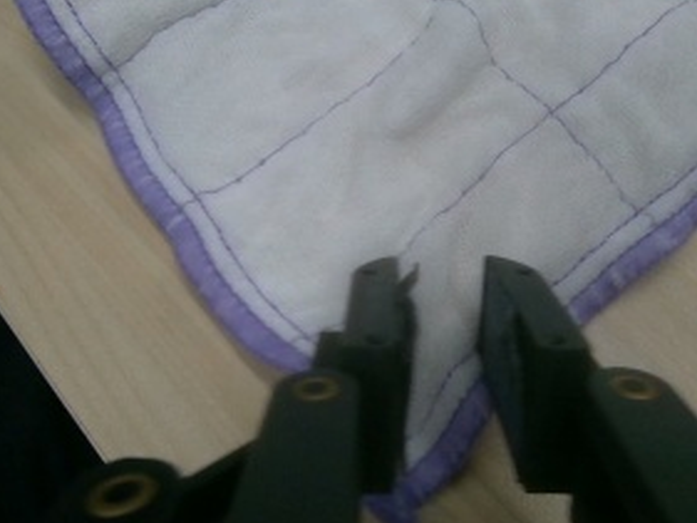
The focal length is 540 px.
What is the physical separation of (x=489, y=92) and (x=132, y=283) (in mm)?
97

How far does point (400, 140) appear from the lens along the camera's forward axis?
0.130 metres

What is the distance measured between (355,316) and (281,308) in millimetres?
36

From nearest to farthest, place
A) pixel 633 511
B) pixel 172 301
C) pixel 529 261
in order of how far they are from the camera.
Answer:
pixel 633 511, pixel 529 261, pixel 172 301

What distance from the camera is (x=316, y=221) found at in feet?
0.397

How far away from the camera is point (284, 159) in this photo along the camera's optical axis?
0.433 feet

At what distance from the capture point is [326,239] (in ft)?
0.373

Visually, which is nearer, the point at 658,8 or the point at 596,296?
the point at 596,296

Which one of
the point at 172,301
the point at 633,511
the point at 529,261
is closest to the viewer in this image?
the point at 633,511

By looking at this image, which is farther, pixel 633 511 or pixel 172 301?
pixel 172 301

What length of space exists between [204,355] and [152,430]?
18 mm

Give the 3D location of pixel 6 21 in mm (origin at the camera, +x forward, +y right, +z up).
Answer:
(160, -96, 68)

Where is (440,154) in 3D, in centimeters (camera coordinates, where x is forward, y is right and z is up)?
(12.7, 2.2, 2.5)

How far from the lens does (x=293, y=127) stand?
0.135 metres

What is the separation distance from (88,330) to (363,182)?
70mm

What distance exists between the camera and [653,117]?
12.6 cm

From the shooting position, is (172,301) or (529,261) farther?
(172,301)

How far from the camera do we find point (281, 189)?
129 mm

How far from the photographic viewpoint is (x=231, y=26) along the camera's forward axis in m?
0.148

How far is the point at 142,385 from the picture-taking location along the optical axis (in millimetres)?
118

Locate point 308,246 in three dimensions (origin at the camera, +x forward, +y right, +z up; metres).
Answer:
(0.114, -0.008, 0.003)

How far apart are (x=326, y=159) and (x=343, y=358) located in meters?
0.069
